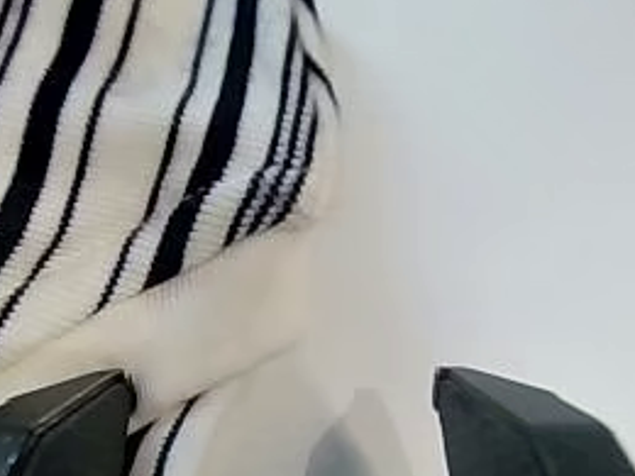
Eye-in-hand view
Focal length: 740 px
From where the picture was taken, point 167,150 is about 12.2 cm away.
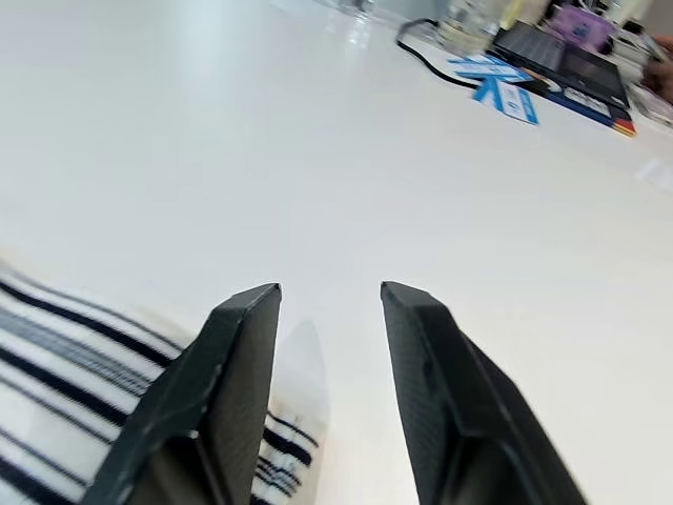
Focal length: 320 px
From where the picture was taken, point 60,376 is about 10.0 cm away.
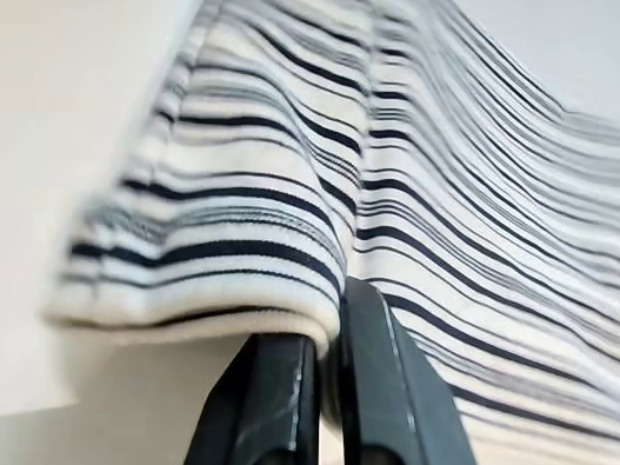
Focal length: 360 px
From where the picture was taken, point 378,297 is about 7.2 cm away.
